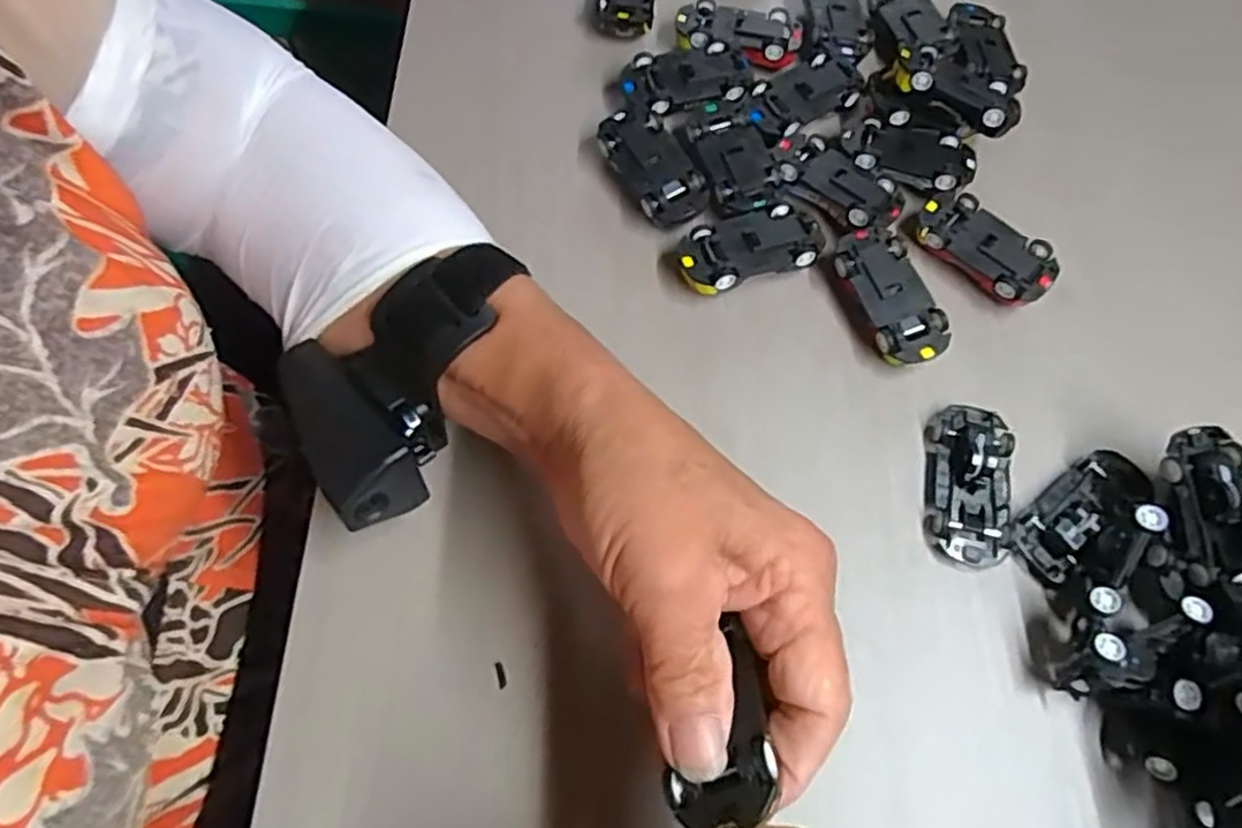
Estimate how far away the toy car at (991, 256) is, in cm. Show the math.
Endpoints: (922, 206), (1049, 290)
Real size ≈ 7.0 cm
Size in the image = √((1049 - 922)² + (290 - 206)²) = 152 px
Focal length ≈ 770 px
Depth = focal length × real size / size in the image = 770 × 7.0 / 152 = 35.5 cm
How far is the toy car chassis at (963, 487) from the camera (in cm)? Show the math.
Endpoints: (968, 405), (968, 568)
Real size ≈ 6.5 cm
Size in the image = 568 - 405 = 163 px
Depth = focal length × real size / size in the image = 770 × 6.5 / 163 = 30.7 cm
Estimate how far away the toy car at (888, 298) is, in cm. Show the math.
Endpoints: (847, 235), (923, 363)
Real size ≈ 6.5 cm
Size in the image = √((923 - 847)² + (363 - 235)²) = 149 px
Depth = focal length × real size / size in the image = 770 × 6.5 / 149 = 33.6 cm
